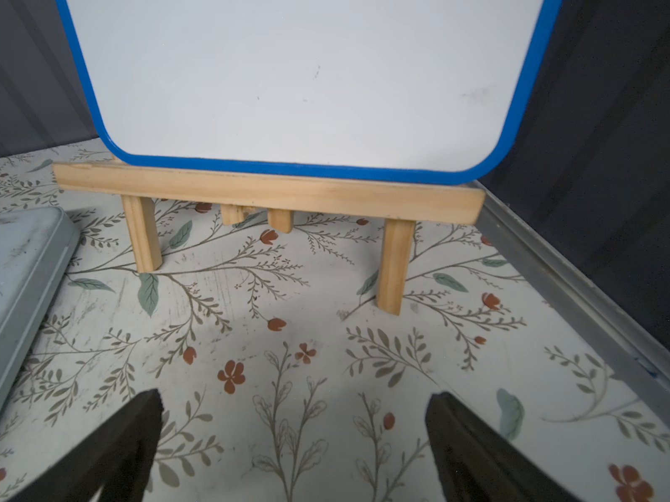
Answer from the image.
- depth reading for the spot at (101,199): 0.25 metres
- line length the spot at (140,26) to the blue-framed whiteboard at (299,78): 0.08 metres
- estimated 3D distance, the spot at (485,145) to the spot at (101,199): 0.31 metres
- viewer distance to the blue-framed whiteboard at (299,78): 0.12 metres
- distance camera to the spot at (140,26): 0.12 metres
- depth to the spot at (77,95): 0.31 metres
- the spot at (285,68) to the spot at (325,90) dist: 0.02 metres
